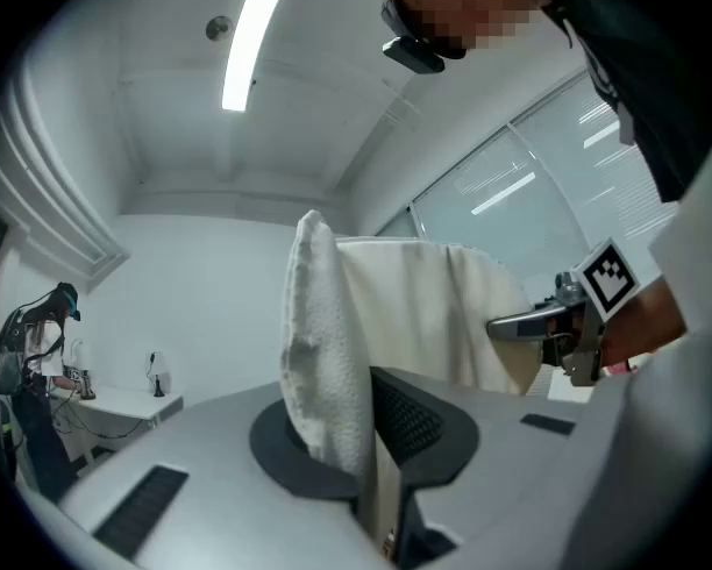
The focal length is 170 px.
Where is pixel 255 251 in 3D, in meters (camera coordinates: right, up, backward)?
(-1.114, 0.364, -1.776)

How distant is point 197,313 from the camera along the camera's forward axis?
133.6 centimetres

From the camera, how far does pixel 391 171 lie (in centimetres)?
197.9

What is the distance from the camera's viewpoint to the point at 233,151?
1.705 metres

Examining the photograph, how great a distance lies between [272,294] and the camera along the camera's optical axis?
5.762 ft

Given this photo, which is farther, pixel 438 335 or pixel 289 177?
pixel 289 177

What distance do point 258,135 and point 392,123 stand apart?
1.764m

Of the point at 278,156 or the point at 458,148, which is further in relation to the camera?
the point at 278,156

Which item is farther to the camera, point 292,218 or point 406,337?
point 292,218

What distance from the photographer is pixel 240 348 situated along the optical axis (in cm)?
145.9

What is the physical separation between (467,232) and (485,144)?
2.599 ft

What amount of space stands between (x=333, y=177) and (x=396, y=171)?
1.042 metres

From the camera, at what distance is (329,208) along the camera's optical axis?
268.2 cm

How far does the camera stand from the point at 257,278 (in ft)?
5.640

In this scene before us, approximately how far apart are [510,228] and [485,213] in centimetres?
22.6

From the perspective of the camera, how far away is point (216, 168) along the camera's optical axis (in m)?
1.649

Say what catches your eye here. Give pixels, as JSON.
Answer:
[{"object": "cushion", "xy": [325, 344]}]

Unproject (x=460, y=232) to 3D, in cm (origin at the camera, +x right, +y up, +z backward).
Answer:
(86.3, 43.8, -129.6)
